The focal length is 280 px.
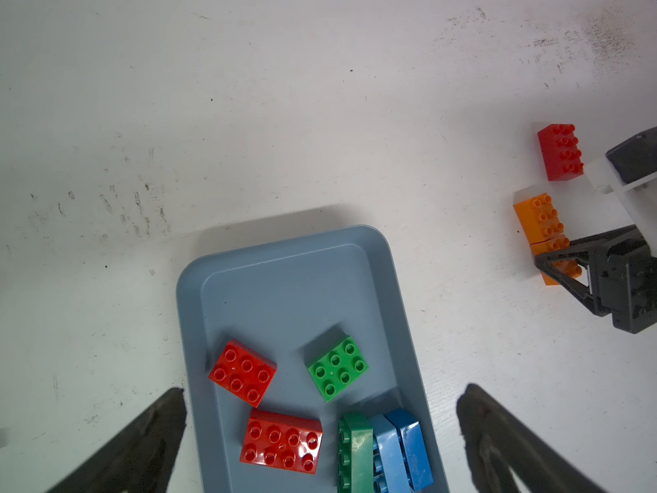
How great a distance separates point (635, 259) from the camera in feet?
0.76

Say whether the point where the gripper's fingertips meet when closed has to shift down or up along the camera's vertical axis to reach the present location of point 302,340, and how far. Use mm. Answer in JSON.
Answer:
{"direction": "down", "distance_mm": 36}

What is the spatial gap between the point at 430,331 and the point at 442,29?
14.35 inches

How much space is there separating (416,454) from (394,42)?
421mm

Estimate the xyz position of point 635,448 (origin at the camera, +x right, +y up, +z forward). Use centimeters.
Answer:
(34.5, -21.2, 31.8)

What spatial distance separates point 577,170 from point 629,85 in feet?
0.70

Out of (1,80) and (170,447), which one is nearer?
(170,447)

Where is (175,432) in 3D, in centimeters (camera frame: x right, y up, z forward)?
(-4.9, -5.6, 8.8)

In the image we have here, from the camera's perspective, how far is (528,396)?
30.4 cm

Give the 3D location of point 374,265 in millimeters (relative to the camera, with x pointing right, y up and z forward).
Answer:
(47, -18, 282)

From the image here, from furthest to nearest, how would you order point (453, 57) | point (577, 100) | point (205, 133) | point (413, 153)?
point (577, 100), point (453, 57), point (413, 153), point (205, 133)

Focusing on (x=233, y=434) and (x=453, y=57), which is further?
(x=453, y=57)

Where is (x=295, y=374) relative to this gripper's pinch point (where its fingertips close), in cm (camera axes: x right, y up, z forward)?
(-3.0, -6.3, 16.5)

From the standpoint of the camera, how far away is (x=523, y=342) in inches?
12.30

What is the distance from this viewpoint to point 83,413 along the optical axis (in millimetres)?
227

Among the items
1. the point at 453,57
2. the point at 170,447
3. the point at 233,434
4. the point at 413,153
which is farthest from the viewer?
the point at 453,57

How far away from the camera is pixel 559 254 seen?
30.2cm

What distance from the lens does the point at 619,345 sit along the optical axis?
0.34 metres

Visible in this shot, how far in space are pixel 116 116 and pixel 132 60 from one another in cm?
6.3

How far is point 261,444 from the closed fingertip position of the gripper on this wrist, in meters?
0.18

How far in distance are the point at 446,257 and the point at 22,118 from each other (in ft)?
1.45

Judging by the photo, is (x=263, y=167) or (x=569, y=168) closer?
(x=263, y=167)

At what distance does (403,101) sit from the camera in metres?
0.34

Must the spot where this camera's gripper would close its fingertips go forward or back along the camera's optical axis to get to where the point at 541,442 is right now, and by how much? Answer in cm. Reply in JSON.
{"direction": "back", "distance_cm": 2.6}

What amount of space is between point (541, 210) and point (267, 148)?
1.051 ft

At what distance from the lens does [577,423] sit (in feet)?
1.01

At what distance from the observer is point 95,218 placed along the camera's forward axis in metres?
0.25
